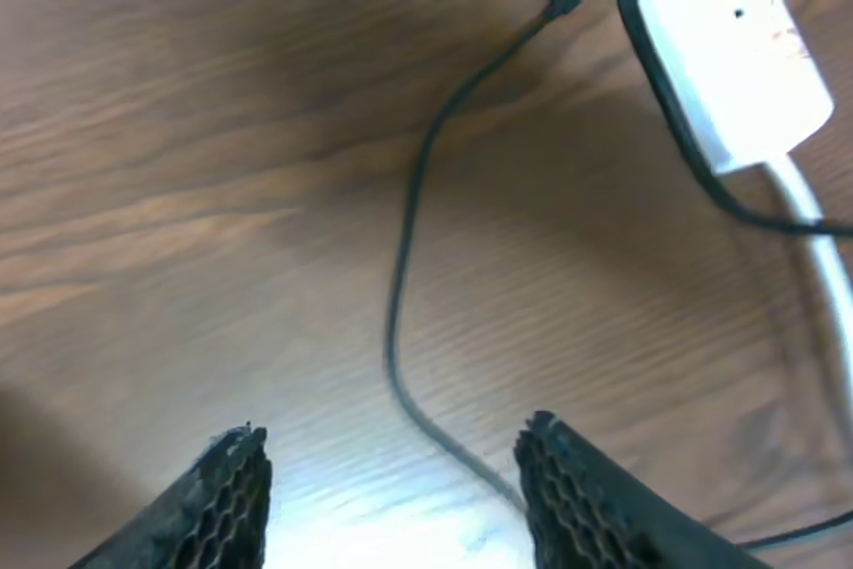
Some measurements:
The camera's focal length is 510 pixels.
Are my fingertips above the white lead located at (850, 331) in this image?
no

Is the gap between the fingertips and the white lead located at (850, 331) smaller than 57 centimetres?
yes

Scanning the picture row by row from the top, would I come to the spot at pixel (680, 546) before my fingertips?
no

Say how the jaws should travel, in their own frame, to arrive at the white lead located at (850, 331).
right 24.5 centimetres, down 6.2 centimetres, forward 16.0 centimetres

